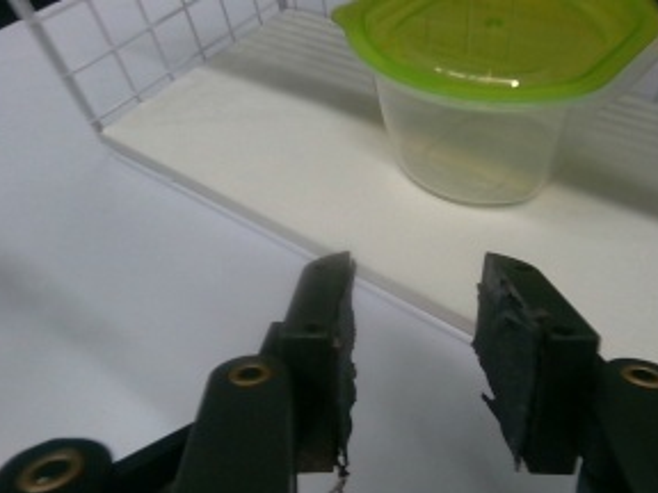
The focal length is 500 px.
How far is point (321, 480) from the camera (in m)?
0.157
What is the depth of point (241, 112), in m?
0.260
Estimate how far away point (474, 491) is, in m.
0.151
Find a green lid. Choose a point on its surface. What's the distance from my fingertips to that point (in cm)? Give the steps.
Where the fingertips would meet: at (405, 311), depth: about 11.2 cm
Green lid: at (480, 51), depth: about 16.6 cm
Ahead = object depth - fingertip depth = 16.6 - 11.2 = 5.4 cm
Right of the fingertips: about 3.0 cm
Down from the fingertips: about -8.4 cm
Total distance = sqrt(ahead^2 + right^2 + down^2) = sqrt(5.4^2 + 3.0^2 + (-8.4)^2) = 10.4 cm
